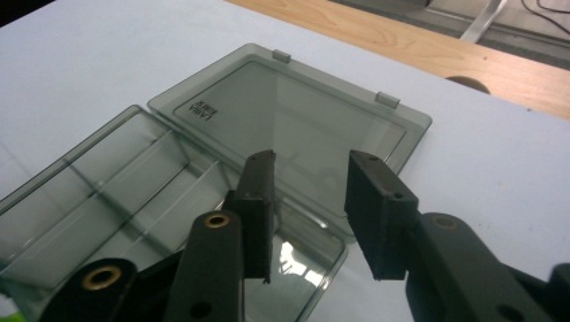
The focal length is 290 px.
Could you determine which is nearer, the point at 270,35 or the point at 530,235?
the point at 530,235

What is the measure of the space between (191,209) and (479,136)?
0.23 metres

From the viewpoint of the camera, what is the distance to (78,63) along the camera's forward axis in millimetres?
338

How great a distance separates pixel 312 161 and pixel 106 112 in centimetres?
21.3

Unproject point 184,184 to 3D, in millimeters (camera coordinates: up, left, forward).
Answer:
(-19, 80, 235)

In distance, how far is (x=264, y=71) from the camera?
0.30m

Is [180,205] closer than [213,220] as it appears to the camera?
No

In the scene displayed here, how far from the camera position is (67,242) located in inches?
7.28

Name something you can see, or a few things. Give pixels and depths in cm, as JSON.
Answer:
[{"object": "lid", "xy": [296, 114], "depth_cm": 26.8}]

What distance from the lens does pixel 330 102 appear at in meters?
0.27

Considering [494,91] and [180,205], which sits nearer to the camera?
[180,205]

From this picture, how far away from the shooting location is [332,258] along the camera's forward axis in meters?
0.19

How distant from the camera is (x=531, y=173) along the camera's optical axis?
0.22m

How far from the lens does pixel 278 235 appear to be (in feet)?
0.67

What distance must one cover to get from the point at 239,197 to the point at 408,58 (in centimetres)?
32.0

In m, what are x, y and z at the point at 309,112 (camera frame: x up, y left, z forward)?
(0.045, -0.023, 0.269)

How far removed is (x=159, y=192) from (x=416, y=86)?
24.8 centimetres

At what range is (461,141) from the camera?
239 mm
